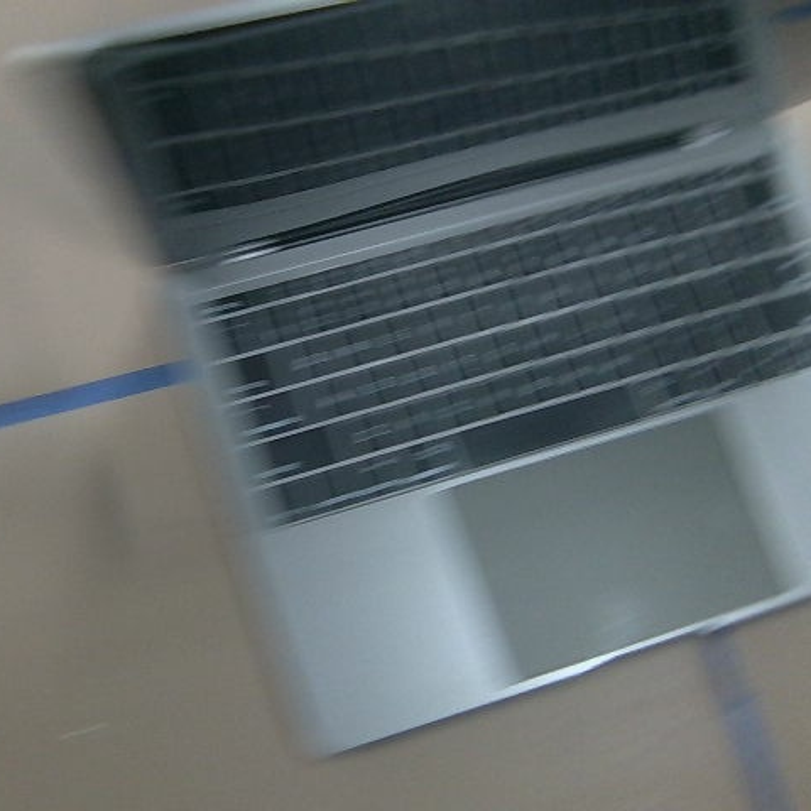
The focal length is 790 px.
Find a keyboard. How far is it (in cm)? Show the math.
Location: (394, 372)
Endpoints: (493, 225), (555, 445)
Size in pixels = sqrt((555 - 493)^2 + (445 - 225)^2) = 229 px
Real size ≈ 10.2 cm
Depth = focal length * real size / size in pixels = 790 * 10.2 / 229 = 35.2 cm
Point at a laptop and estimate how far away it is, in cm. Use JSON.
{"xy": [502, 274], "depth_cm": 35.1}
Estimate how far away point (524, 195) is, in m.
0.356
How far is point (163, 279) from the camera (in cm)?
33.9
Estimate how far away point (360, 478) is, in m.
0.335
